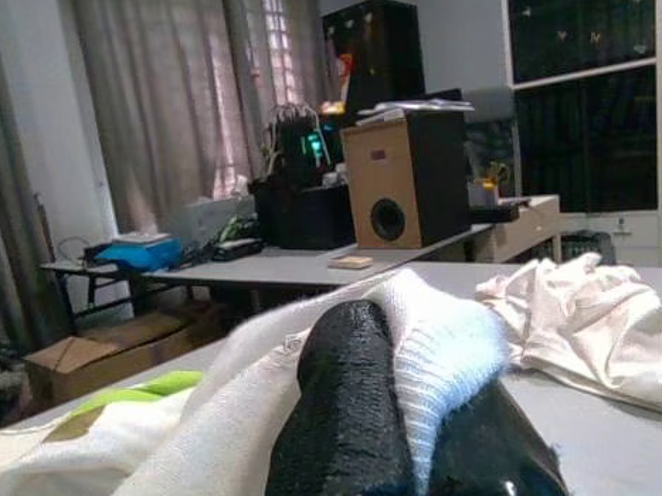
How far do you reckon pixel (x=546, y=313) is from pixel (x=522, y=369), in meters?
Straight line: 0.075 meters.
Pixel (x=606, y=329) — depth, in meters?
Looks like 0.647 meters.
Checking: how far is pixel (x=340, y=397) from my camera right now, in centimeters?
6.2 centimeters from the camera.
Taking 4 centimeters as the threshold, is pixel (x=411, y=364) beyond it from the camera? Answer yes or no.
Yes
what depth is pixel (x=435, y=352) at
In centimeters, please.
6.8 centimeters from the camera.
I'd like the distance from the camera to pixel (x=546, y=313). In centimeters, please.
Estimated at 69.4 centimeters.
